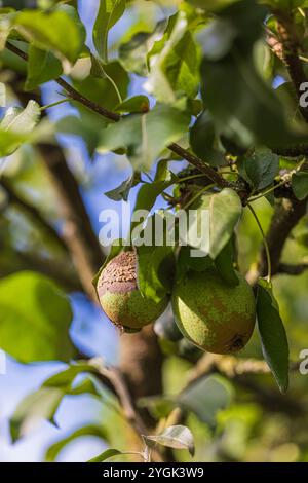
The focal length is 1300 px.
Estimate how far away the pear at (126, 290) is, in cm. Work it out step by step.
Endpoints: (109, 261), (153, 322)
Real span ≈ 5.2 cm
Apparent span = √((153 - 109)² + (322 - 261)²) = 75 px
Distance = focal length × real span / apparent span = 1300 × 5.2 / 75 = 90.1 cm
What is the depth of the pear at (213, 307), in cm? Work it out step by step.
Endpoints: (172, 309), (255, 309)
Real span ≈ 5.5 cm
Apparent span = 255 - 172 = 83 px
Distance = focal length × real span / apparent span = 1300 × 5.5 / 83 = 86.1 cm
